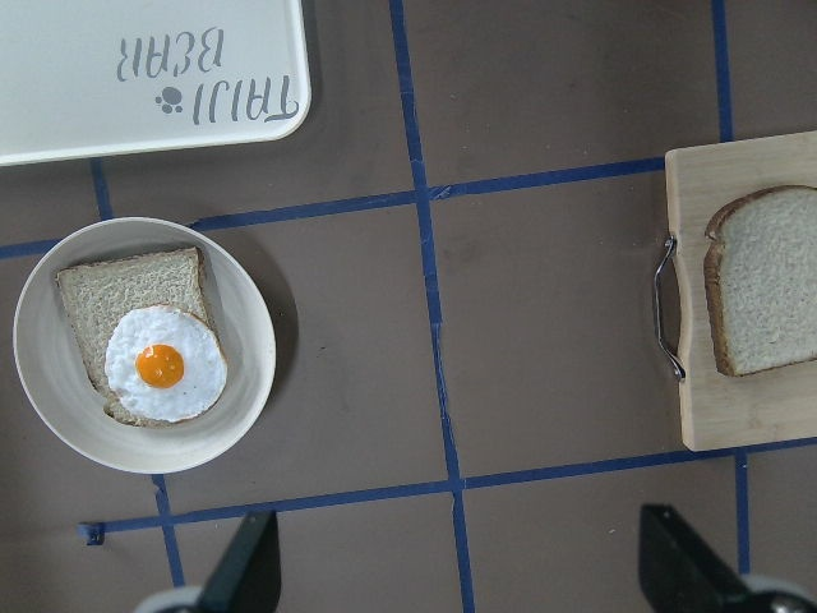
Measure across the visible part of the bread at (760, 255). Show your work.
Physical span ~ 13.4 cm
Endpoints: (760, 192), (760, 370)
Span in the image = 370 - 192 = 178 px
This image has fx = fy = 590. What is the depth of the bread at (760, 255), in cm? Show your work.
Depth = focal length * physical span / span in the image = 590 * 13.4 / 178 = 44.4 cm
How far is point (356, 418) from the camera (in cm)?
48.3
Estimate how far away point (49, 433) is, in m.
0.487
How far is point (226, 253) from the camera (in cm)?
43.6
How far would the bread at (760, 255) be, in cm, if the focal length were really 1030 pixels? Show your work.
Depth = focal length * physical span / span in the image = 1030 * 13.4 / 178 = 77.5 cm
